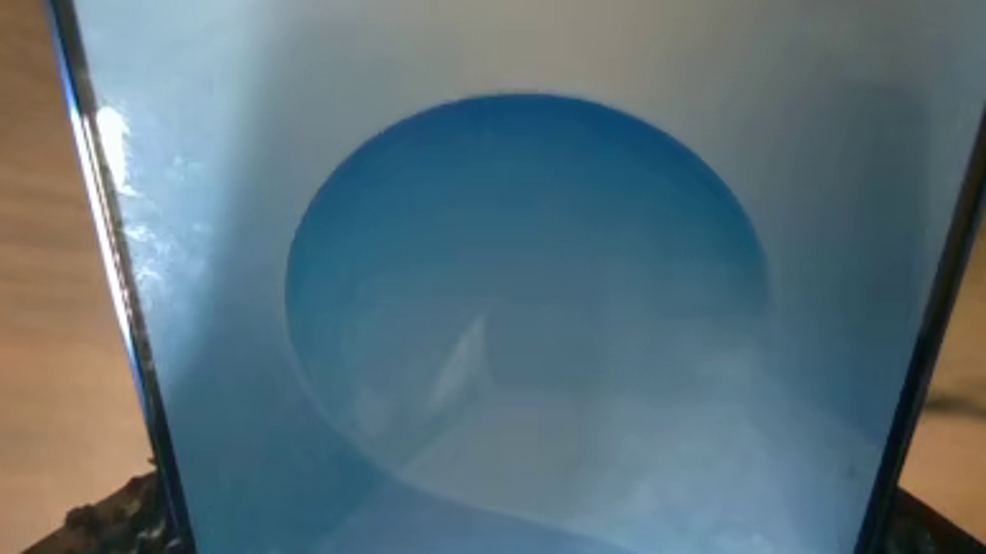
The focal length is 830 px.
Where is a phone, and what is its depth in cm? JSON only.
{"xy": [547, 49], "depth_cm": 6.5}
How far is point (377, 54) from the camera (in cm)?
6.6
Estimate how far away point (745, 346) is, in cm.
7.7
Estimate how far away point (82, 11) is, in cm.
6.4
